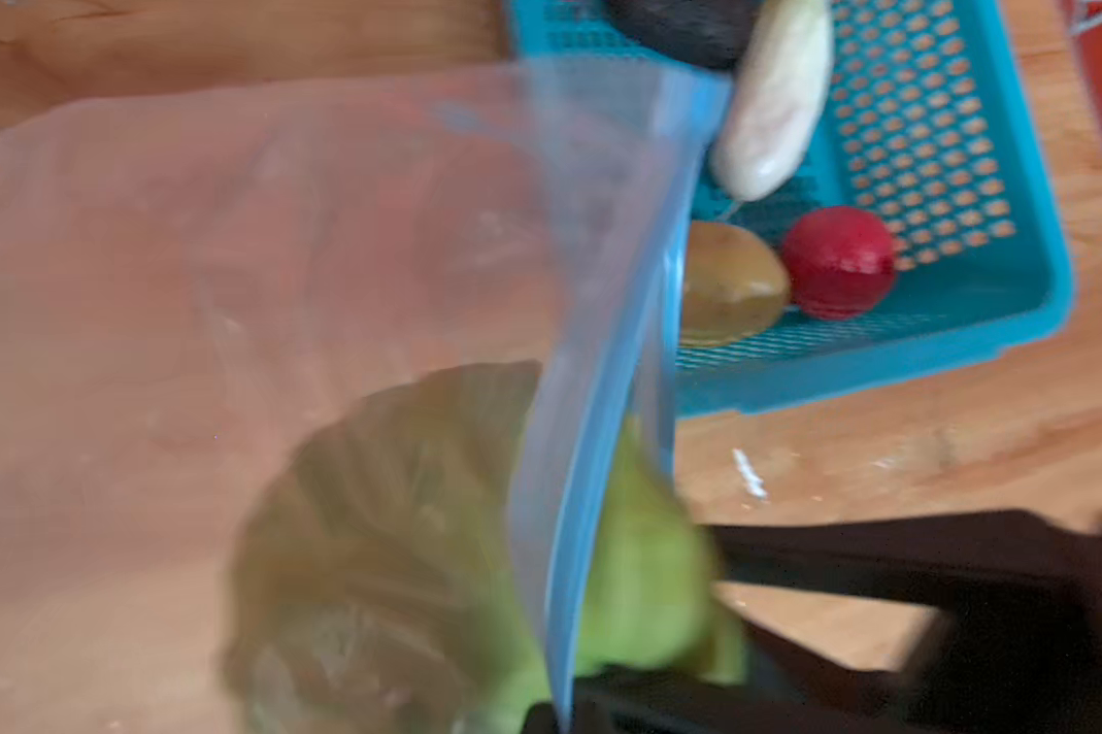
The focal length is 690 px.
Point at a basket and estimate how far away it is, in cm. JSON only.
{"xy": [925, 147], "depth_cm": 38.7}
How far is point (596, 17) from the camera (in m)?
0.40
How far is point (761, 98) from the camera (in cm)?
37.7
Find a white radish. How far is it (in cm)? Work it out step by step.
Location: (787, 62)
Edges: (735, 79), (823, 106)
Apparent size = sqrt((823 - 735)^2 + (106 - 79)^2) = 92 px
Actual size ≈ 5.0 cm
Distance = focal length * actual size / apparent size = 690 * 5.0 / 92 = 37.5 cm
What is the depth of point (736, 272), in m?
0.33
